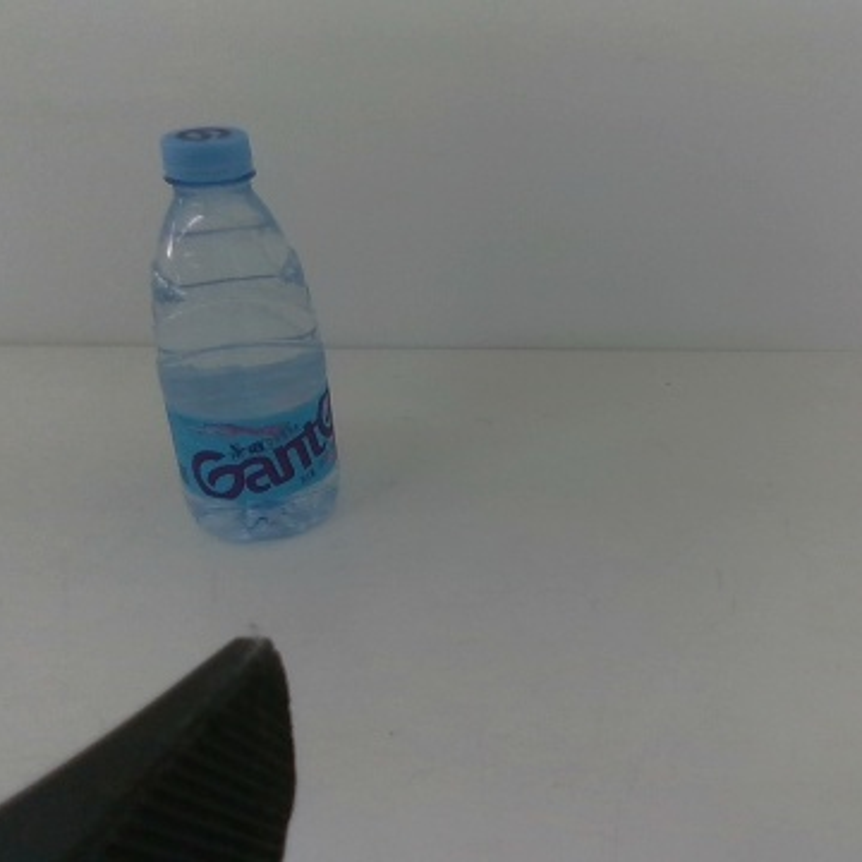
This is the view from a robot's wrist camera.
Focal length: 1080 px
Prompt: Does the bottle @ (238, 334) lie on the left-hand or right-hand side of the gripper?
Response: left

Prompt: If the end effector travels 200 millimetres straight along where it's pointed, does it stop short of the bottle @ (238, 334)? Reply YES or NO.
Response: YES

